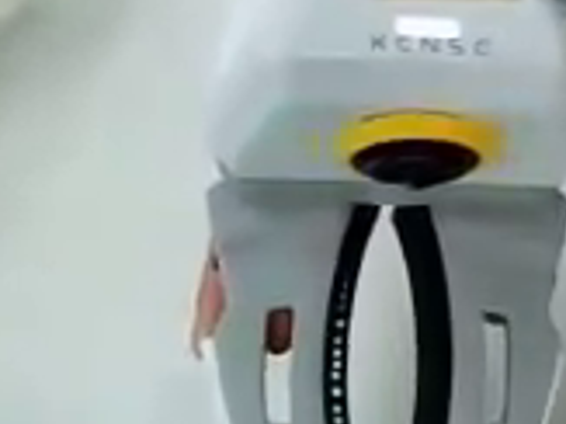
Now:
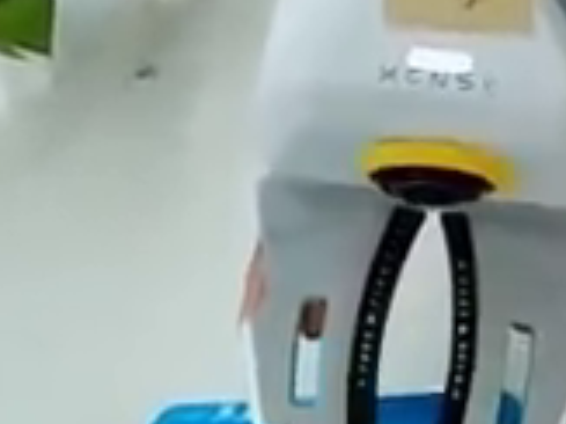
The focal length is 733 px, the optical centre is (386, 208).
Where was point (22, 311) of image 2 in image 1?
out of view
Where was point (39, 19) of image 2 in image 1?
out of view
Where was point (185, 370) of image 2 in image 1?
out of view
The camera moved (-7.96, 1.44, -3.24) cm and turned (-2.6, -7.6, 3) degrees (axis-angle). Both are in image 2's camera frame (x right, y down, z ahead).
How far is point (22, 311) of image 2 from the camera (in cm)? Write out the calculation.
In image 1: out of view, so can't triangulate
Depth ≈ 35.9 cm
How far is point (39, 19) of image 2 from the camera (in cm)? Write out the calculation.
In image 1: out of view, so can't triangulate
Depth ≈ 44.9 cm
